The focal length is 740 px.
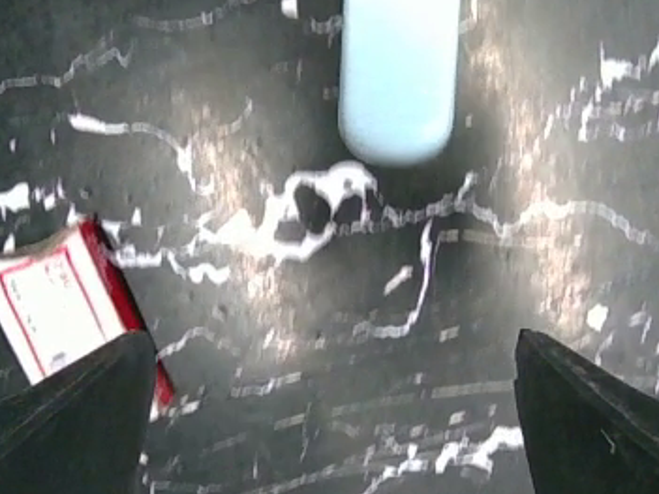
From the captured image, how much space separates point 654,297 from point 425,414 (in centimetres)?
8.3

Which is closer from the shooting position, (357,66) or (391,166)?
(357,66)

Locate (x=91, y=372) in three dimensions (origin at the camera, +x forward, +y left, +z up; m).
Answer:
(0.117, 0.038, -0.020)

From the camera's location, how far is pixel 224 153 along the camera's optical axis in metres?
0.233

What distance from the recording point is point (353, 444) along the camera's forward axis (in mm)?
253

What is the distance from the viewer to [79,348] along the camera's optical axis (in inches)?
9.50

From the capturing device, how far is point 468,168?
0.745 feet

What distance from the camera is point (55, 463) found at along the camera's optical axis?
99 mm

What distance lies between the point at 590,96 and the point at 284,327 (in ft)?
0.394

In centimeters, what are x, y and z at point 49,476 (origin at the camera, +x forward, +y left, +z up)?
(9.7, 3.7, -3.0)

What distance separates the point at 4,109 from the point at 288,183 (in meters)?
0.094

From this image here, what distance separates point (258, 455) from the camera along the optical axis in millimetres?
258

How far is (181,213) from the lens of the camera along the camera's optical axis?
0.239 metres

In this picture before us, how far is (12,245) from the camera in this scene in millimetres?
248

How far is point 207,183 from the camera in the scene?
0.775 ft

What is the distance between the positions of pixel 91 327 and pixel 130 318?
13 millimetres

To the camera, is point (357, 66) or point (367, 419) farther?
point (367, 419)

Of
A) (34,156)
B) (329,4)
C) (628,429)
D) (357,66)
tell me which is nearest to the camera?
(628,429)

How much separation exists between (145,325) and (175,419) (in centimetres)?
3.5

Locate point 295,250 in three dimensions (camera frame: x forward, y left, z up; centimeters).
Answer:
(23.9, 1.1, -0.1)

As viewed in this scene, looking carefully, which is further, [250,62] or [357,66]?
[250,62]

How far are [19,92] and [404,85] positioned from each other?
13.2cm

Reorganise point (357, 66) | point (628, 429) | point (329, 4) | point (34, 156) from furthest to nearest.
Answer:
point (34, 156) > point (329, 4) > point (357, 66) > point (628, 429)
